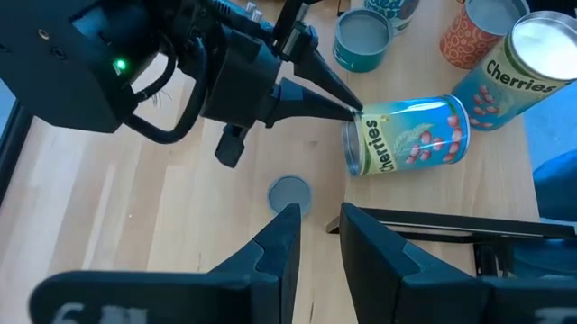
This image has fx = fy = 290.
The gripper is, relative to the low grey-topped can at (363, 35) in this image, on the left.
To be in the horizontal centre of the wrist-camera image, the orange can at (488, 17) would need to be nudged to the left.
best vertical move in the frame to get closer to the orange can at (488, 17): up
